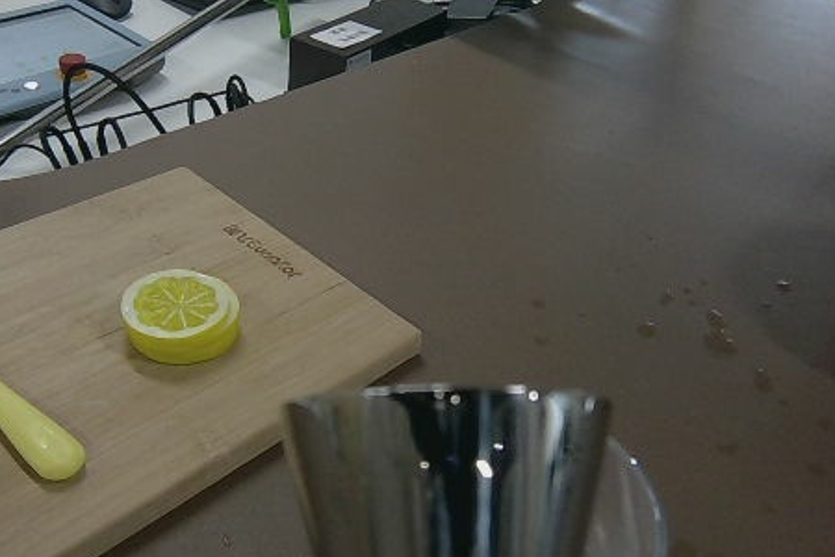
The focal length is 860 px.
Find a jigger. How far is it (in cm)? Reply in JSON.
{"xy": [444, 496], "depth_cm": 13.3}
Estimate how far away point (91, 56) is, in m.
0.991
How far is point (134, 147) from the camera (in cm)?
67.7
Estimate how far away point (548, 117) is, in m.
0.789
